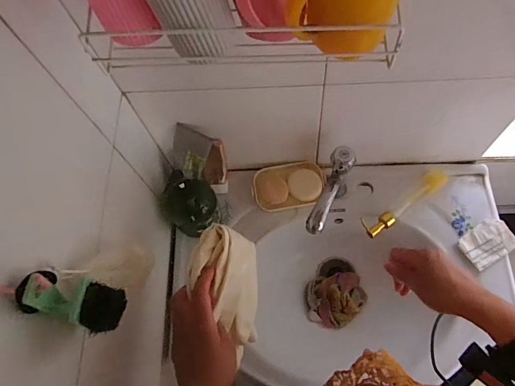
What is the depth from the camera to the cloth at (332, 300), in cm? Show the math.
Edge pixels: (304, 299), (367, 299)
True size across the view ≈ 12.3 cm
Size in pixels = 367 - 304 = 63 px
Focal length ≈ 380 px
Depth = focal length × true size / size in pixels = 380 × 12.3 / 63 = 74.2 cm
